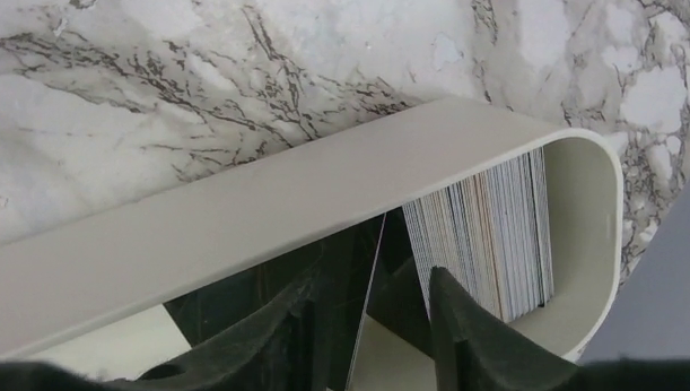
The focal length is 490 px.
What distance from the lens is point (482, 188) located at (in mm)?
174

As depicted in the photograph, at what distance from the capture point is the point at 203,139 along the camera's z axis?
0.194m

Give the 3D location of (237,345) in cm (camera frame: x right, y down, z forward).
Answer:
(-1.9, 2.6, 8.8)

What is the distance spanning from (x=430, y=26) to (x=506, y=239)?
9.6 cm

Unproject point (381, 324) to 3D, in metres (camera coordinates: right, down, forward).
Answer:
(0.017, 0.059, 0.222)

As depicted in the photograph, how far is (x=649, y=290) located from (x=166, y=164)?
0.333 m

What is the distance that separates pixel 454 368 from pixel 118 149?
0.492 feet

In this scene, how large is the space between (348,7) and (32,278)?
0.142 metres

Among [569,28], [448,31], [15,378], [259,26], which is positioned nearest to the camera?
[15,378]

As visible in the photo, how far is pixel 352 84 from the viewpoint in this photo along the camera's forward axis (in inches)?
8.13

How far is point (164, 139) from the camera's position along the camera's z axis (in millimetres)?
190

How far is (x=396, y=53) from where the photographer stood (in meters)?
0.209

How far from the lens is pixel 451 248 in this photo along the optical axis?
179 mm

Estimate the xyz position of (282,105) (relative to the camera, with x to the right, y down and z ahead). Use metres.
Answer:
(-0.024, -0.036, 0.200)

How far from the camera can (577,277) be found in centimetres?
20.1

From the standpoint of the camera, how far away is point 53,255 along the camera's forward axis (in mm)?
165

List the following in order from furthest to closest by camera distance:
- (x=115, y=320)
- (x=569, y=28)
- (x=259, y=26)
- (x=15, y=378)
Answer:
(x=569, y=28) > (x=259, y=26) > (x=115, y=320) > (x=15, y=378)

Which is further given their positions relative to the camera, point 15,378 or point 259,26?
point 259,26

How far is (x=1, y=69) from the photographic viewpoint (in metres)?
0.167

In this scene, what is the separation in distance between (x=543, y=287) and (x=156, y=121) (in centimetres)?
16.9

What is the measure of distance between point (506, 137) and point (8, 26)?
16.2 centimetres

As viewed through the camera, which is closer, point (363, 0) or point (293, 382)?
point (293, 382)

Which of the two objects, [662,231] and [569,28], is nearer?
[569,28]
